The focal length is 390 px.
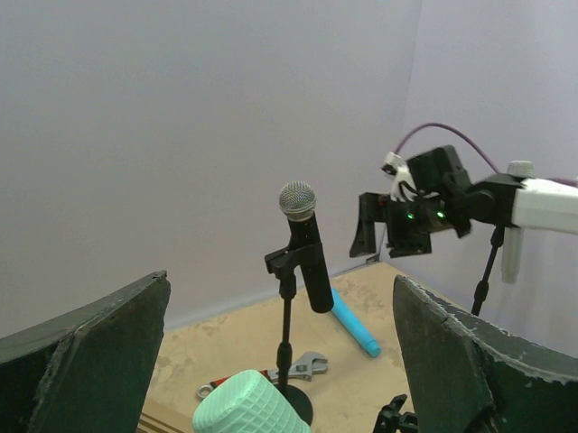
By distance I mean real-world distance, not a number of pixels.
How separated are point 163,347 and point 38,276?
0.880 feet

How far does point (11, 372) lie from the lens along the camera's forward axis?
66 millimetres

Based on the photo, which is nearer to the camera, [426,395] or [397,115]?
[426,395]

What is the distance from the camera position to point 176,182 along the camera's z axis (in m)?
0.775

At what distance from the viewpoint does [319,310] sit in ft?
2.028

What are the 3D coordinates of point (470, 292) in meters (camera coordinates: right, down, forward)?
(0.467, 0.195, 0.974)

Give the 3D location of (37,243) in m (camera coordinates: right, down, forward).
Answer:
(-0.433, 0.046, 0.677)

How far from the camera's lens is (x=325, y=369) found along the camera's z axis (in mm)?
756

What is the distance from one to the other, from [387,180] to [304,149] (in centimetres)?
32.6

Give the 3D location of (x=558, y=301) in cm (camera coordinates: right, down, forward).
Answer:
(58.5, 18.5, 81.3)

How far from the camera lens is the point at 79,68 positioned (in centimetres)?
62.0

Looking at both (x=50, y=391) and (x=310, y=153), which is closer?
(x=50, y=391)

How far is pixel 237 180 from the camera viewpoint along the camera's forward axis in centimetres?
84.9

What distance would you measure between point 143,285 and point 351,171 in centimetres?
93.7

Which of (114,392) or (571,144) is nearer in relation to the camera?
(114,392)

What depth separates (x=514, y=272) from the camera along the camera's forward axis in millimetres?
720

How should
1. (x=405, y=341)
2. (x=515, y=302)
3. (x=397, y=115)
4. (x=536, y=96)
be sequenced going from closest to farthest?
(x=405, y=341) → (x=536, y=96) → (x=515, y=302) → (x=397, y=115)

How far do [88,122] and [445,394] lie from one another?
2.299 feet

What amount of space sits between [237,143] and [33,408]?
2.530ft

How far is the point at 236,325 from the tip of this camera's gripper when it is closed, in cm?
76.8

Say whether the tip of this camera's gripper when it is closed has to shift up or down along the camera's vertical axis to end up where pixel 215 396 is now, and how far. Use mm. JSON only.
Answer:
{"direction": "down", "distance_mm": 53}

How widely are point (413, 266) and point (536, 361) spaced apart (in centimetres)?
109.8

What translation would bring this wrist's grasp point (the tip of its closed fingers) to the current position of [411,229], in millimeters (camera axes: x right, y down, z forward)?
(196, -5, 456)

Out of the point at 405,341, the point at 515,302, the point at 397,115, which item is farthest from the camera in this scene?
the point at 397,115

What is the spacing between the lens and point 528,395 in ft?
0.199

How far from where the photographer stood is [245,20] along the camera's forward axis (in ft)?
2.409

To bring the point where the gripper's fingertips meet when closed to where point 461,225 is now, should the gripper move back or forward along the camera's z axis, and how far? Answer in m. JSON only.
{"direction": "forward", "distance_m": 0.395}
